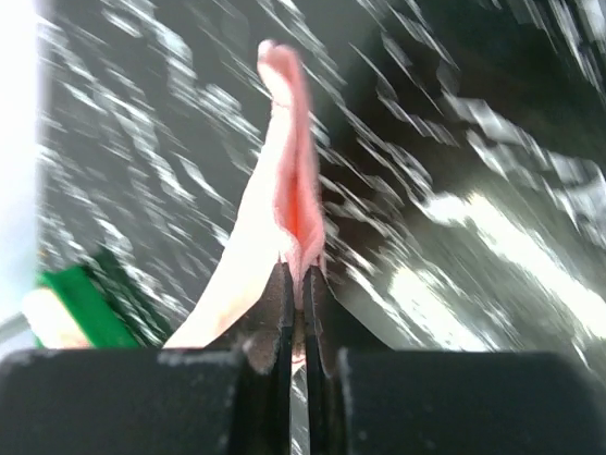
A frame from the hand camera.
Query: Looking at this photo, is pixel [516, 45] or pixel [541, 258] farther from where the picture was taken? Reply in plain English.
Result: Pixel [541, 258] is farther.
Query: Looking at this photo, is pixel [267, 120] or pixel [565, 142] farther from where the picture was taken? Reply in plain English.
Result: Pixel [267, 120] is farther.
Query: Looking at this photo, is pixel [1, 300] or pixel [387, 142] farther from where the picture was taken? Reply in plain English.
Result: Pixel [1, 300] is farther.
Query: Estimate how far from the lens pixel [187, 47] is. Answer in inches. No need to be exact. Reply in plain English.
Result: Its depth is about 14 inches.
